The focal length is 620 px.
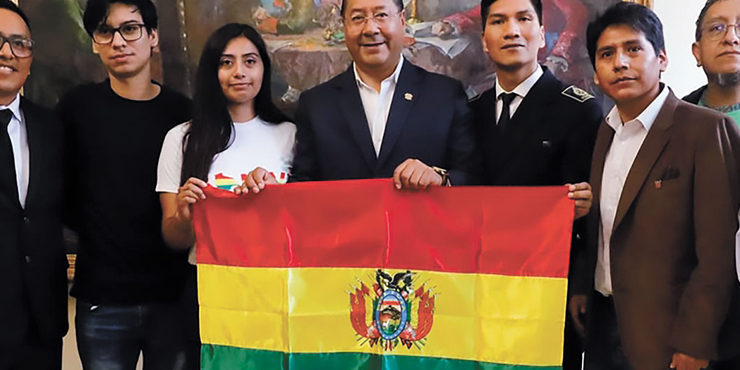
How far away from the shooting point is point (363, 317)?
6.63ft

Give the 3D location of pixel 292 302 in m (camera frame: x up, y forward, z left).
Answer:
(-0.39, 2.06, 0.26)

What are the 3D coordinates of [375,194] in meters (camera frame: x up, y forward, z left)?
(-0.03, 2.01, -0.02)

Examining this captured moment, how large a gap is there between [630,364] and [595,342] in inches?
7.5

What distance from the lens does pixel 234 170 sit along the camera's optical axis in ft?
7.14

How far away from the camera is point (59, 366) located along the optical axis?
2.29 meters

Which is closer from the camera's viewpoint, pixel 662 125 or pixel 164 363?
pixel 662 125

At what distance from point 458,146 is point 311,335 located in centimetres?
82

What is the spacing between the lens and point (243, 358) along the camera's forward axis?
211cm

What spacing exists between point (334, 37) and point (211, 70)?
2.68 ft

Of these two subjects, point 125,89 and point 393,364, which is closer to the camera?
point 393,364

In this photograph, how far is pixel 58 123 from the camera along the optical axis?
91.6 inches

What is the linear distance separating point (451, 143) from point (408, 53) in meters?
0.82

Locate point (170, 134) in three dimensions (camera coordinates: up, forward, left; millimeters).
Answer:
(181, 2234, 720)

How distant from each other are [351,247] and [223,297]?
0.49 m

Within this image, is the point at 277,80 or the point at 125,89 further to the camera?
the point at 277,80

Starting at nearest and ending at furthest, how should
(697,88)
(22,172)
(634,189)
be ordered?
1. (634,189)
2. (22,172)
3. (697,88)

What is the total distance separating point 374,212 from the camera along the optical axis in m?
2.02

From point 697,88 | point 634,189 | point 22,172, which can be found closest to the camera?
point 634,189

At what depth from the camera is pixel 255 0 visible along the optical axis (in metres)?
2.86

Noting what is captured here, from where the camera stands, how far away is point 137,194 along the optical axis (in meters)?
2.27

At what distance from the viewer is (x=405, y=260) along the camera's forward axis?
6.57 ft

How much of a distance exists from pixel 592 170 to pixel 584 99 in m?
0.31
